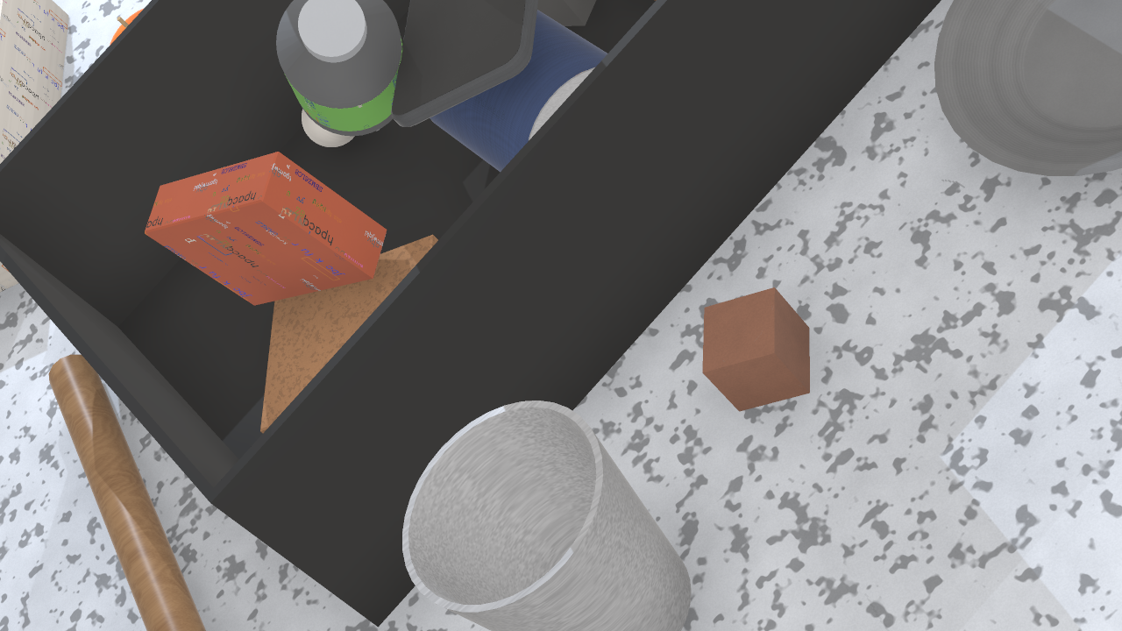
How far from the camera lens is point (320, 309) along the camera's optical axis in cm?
109.1

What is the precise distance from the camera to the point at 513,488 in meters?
0.925

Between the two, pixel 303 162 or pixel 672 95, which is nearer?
pixel 672 95

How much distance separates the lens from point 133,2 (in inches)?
54.69

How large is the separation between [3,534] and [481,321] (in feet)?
1.169

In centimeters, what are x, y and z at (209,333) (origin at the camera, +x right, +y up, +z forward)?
(-18.2, -0.9, 117.4)

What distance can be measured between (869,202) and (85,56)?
23.33 inches

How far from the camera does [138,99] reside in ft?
3.821

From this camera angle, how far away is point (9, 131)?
1.310m

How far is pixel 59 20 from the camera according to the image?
1.407 metres

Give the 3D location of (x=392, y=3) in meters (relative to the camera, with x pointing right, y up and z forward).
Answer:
(-0.091, 0.168, 1.224)

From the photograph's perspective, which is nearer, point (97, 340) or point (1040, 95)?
point (1040, 95)

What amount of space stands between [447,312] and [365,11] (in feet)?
0.553

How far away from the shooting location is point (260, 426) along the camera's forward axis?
1.114 m

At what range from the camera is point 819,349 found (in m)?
0.957

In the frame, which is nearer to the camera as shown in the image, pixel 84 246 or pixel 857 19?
pixel 857 19

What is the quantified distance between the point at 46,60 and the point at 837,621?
704mm
